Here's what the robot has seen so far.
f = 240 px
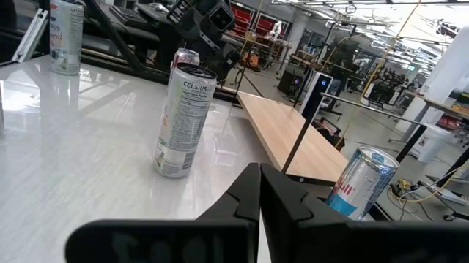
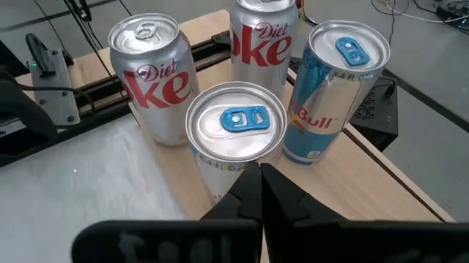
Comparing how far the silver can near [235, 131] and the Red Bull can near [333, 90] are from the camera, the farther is the Red Bull can.
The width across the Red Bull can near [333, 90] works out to 5.0 cm.
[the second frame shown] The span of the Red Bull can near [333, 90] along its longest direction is 14.0 cm.
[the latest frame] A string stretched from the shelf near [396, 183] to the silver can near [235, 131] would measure 20.4 cm.
